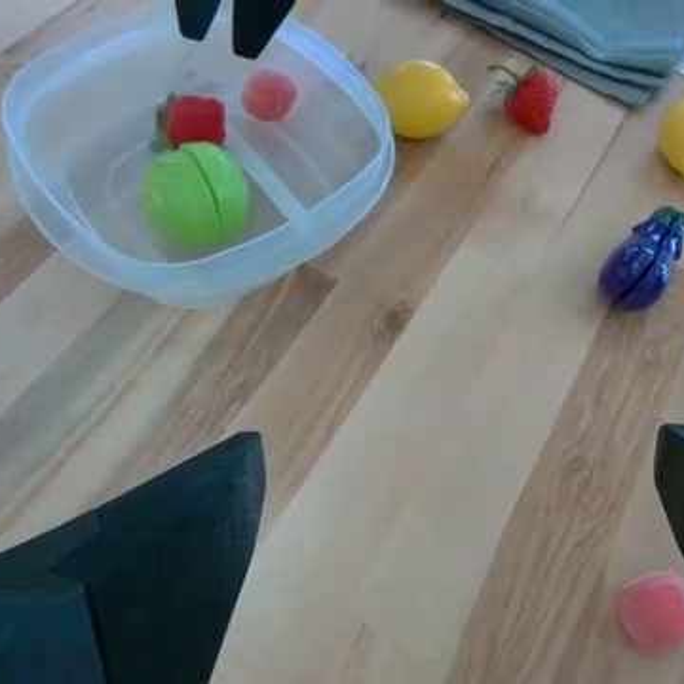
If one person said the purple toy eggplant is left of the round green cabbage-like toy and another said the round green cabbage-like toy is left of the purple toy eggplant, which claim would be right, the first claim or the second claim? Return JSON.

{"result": "the second claim"}

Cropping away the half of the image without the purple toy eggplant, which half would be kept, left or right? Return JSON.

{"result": "right"}

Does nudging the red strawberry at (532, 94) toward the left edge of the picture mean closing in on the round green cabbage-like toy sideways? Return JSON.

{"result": "yes"}

